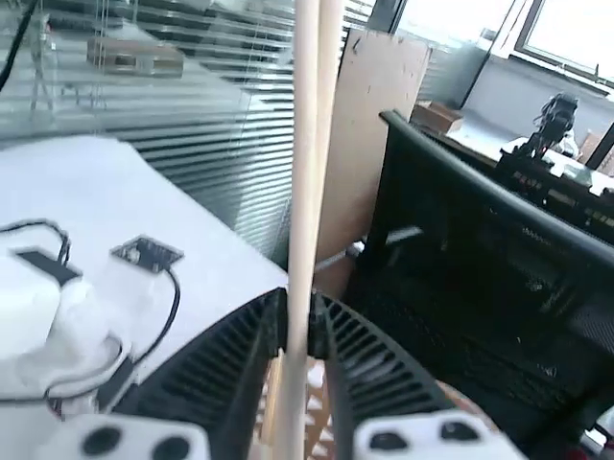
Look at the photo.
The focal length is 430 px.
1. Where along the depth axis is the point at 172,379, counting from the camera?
Looking through the camera, the point at 172,379 is about 9.0 centimeters away.
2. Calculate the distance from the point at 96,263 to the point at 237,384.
The point at 96,263 and the point at 237,384 sit about 42.6 centimeters from each other.
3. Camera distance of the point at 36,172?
Measured from the camera, the point at 36,172 is 54.4 centimeters away.
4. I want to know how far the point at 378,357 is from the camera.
The depth of the point at 378,357 is 9.9 centimeters.
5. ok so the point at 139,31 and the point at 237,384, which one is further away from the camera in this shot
Of the point at 139,31 and the point at 237,384, the camera is farther from the point at 139,31.
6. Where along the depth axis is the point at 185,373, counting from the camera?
From the viewpoint of this photo, the point at 185,373 is 9.2 centimeters away.
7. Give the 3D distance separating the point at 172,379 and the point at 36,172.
The point at 36,172 lies at a distance from the point at 172,379 of about 56.4 centimeters.
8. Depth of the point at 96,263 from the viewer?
The scene depth at the point at 96,263 is 45.8 centimeters.
